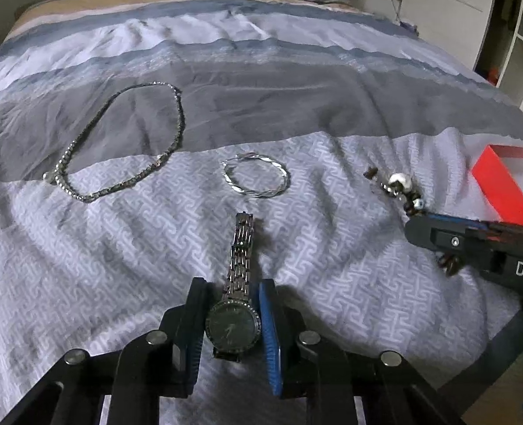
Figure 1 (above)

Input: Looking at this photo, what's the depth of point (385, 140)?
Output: 8.0 inches
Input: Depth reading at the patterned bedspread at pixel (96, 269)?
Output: 4.3 inches
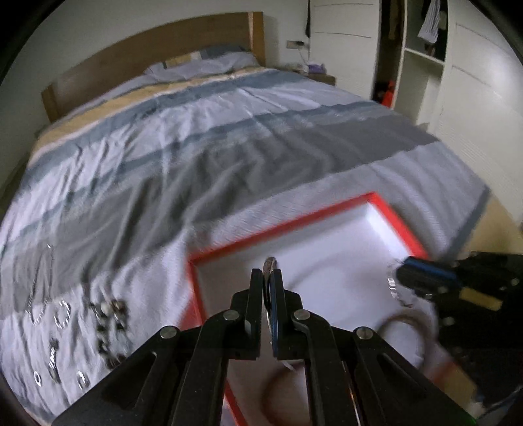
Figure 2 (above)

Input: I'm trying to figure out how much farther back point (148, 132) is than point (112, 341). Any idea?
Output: 11.9 inches
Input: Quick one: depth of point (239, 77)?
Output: 31.1 inches
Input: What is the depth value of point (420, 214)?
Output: 8.6 inches
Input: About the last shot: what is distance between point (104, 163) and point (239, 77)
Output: 29.9 inches
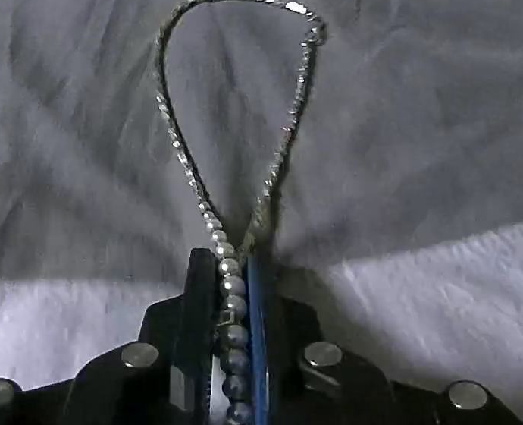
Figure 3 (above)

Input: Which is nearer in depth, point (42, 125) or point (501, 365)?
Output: Point (501, 365)
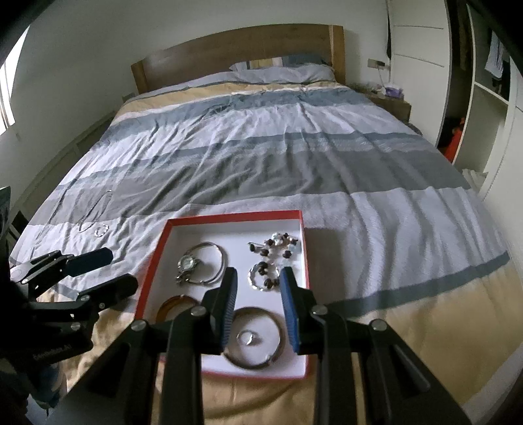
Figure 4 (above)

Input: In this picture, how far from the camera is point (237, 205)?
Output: 13.0 inches
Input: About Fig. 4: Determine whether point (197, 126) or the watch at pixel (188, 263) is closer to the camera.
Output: The watch at pixel (188, 263)
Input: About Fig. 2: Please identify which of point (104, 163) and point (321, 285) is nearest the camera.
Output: Point (321, 285)
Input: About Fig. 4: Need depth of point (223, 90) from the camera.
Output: 40.9 inches
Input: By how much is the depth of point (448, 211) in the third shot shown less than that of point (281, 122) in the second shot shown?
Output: 10.0 inches
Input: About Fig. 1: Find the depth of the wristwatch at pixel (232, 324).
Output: 3.9 inches
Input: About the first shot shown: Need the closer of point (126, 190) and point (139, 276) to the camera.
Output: Point (139, 276)
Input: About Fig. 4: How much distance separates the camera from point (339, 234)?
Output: 10.4 inches
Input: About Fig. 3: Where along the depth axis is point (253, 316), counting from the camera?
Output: 3.9 inches
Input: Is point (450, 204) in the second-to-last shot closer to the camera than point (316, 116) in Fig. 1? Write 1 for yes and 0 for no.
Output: 1
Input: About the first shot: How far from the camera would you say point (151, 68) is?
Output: 10.0 inches
